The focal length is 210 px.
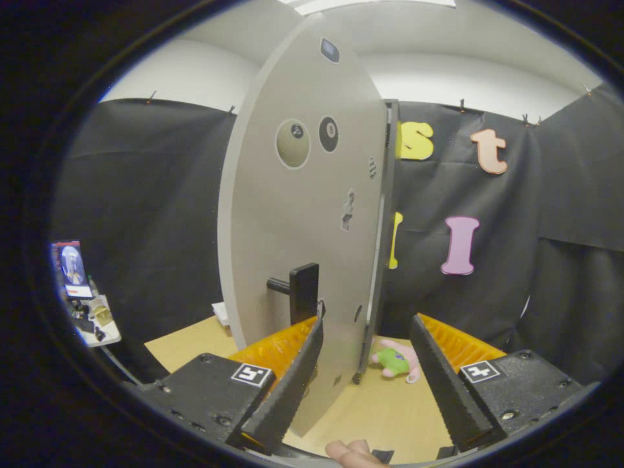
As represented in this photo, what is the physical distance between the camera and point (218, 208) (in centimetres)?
125.5

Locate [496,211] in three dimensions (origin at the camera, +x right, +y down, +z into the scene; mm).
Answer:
(795, -121, 649)

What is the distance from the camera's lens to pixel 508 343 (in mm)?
547

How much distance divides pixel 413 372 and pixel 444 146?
1.128 metres

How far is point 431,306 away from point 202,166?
157.1 centimetres

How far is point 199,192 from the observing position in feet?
3.716

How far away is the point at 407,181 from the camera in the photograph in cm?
86.1

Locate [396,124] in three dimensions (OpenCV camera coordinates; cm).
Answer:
(17.9, -29.7, 39.6)

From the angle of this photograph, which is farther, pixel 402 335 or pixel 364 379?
pixel 402 335

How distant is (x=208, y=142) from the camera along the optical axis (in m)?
1.105

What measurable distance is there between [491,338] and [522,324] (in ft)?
0.658

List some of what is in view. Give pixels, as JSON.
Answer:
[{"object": "dark upright strip", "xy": [385, 234]}, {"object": "dark handle", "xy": [301, 292]}, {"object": "small screen", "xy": [71, 268]}, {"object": "cabinet door", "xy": [301, 214]}]

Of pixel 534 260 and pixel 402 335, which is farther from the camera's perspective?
pixel 402 335

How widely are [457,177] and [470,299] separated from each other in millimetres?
670

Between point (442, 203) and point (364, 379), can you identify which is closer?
point (364, 379)

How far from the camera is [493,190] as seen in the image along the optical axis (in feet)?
2.124

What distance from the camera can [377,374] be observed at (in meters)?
0.592

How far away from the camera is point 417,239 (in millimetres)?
853
